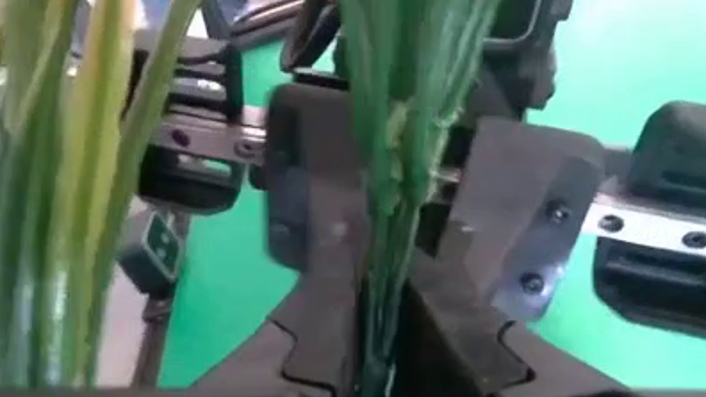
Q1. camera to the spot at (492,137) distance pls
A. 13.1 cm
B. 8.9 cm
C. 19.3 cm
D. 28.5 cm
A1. A. 13.1 cm

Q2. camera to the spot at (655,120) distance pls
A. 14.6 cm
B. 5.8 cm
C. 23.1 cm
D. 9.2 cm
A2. A. 14.6 cm

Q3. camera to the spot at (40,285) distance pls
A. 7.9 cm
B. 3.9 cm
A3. A. 7.9 cm

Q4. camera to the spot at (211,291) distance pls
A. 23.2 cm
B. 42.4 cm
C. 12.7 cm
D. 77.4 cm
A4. B. 42.4 cm

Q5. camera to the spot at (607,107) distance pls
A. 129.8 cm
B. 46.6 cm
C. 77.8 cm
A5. B. 46.6 cm

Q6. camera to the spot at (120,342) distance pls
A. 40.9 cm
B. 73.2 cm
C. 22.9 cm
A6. A. 40.9 cm

